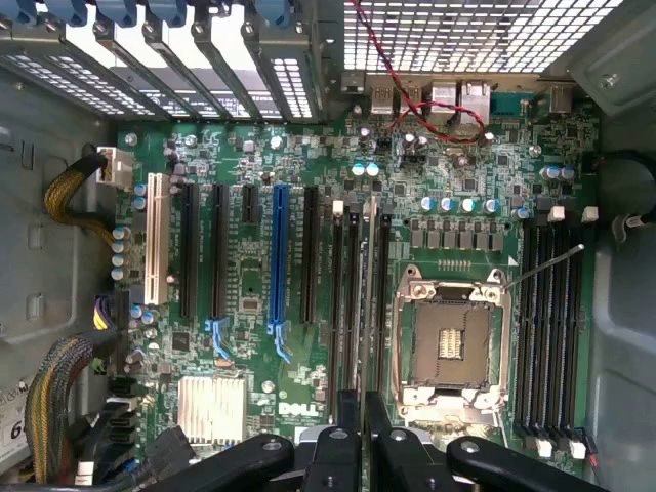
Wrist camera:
1. Verify: width of the CPU socket at [451, 343] > 20cm? Reply YES or NO.
NO
2. What distance is the CPU socket at [451, 343] from the camera at? (in cm)
Roughly 26.8cm
